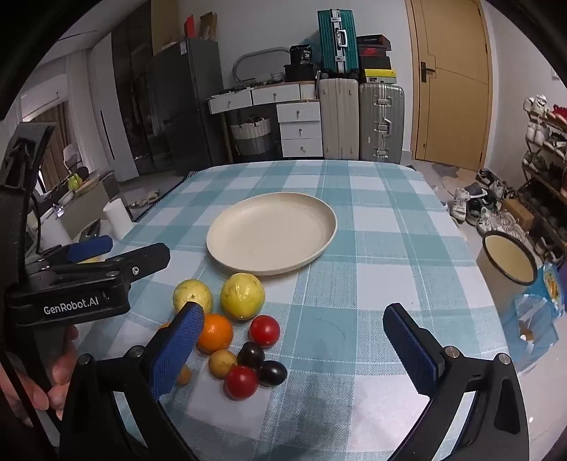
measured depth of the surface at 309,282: 0.26 m
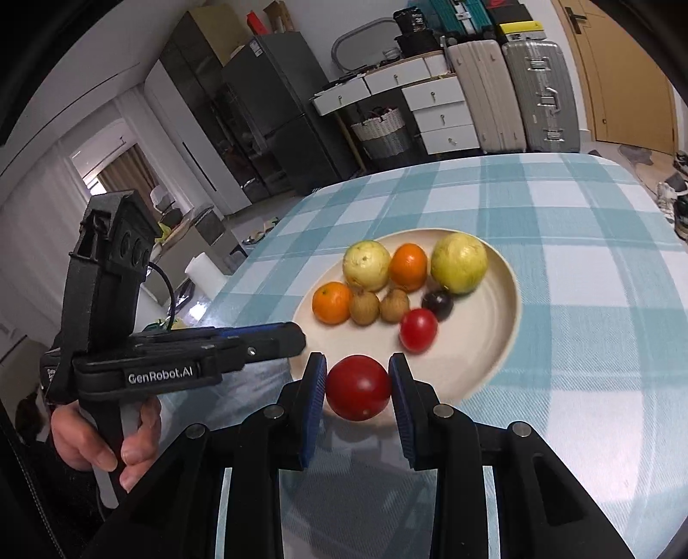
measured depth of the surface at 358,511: 0.13 m
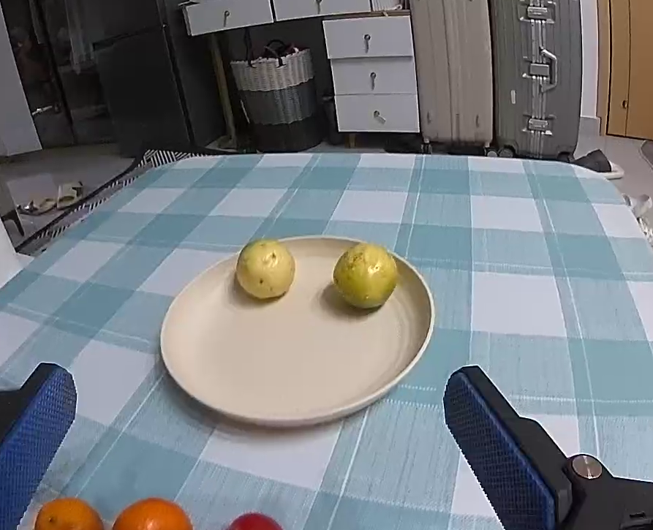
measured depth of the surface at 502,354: 0.29 m
